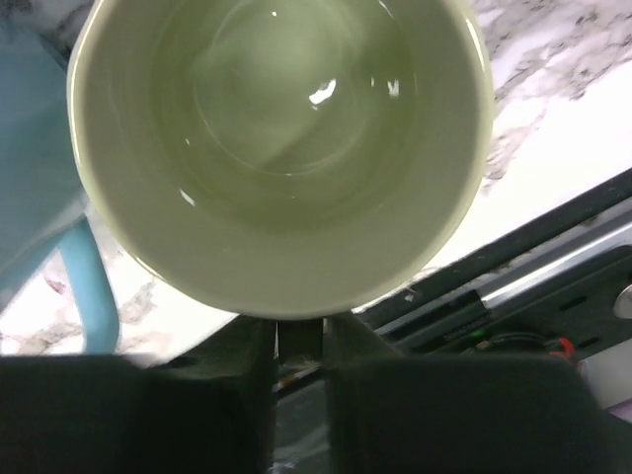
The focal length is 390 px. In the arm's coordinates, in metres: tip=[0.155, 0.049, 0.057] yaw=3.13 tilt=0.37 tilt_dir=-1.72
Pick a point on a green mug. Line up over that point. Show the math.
Green mug: pixel (281, 153)
Where the gripper would land: (300, 231)
Error right in the image: about -0.006 m
Error up in the image: about 0.043 m
Image right, in the arm's axes = (cos(yaw), sin(yaw)) = (cos(3.13), sin(3.13)) = (-1.000, 0.012)
Image up, in the arm's axes = (-sin(yaw), cos(yaw)) = (-0.012, -1.000)
Move = error right * image right + error up * image up = -0.006 * (-1.000, 0.012) + 0.043 * (-0.012, -1.000) = (0.005, -0.043) m
New position = tip + move = (0.155, 0.049) + (0.005, -0.043) = (0.160, 0.006) m
Length of the move = sqrt(0.005^2 + (-0.043)^2) = 0.043 m
Already lined up (within 0.02 m)? 0.043 >= 0.02, so no
